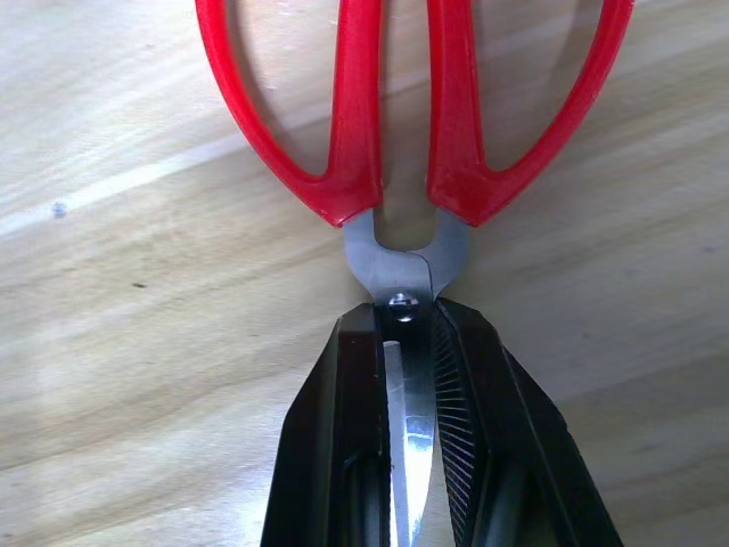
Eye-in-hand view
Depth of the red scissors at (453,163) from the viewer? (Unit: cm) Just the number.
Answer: 9.2
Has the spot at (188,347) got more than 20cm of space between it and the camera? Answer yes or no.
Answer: No.
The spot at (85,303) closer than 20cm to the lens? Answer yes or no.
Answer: Yes.
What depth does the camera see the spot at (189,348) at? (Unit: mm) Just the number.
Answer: 110
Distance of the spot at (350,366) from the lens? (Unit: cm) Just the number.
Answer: 7.1
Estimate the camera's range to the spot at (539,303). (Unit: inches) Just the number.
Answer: 3.9
